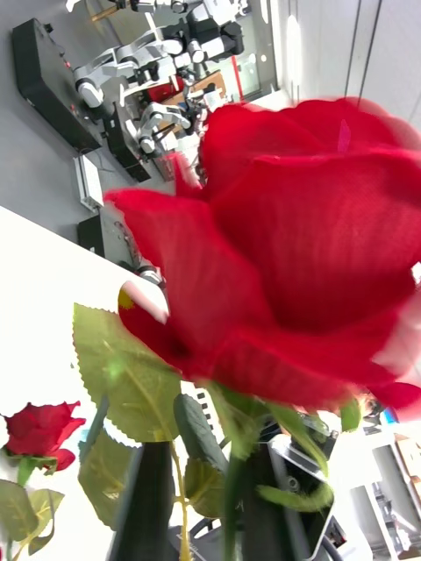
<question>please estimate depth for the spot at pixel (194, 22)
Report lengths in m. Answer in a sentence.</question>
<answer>The range from the camera to the spot at pixel (194, 22) is 2.16 m.</answer>
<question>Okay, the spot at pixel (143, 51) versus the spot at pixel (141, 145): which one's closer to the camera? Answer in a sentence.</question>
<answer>Depth-wise, of the spot at pixel (143, 51) and the spot at pixel (141, 145), the nearer is the spot at pixel (143, 51).</answer>
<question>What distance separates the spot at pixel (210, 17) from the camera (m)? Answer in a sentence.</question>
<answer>From where the picture was taken, the spot at pixel (210, 17) is about 2.14 m away.</answer>
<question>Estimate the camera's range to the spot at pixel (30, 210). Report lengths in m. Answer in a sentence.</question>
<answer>The distance from the camera to the spot at pixel (30, 210) is 1.85 m.</answer>
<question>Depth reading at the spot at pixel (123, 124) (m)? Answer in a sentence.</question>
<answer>The camera's distance to the spot at pixel (123, 124) comes out to 3.51 m.</answer>
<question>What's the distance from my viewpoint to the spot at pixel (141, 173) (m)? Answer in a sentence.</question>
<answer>The spot at pixel (141, 173) is at a depth of 3.87 m.</answer>
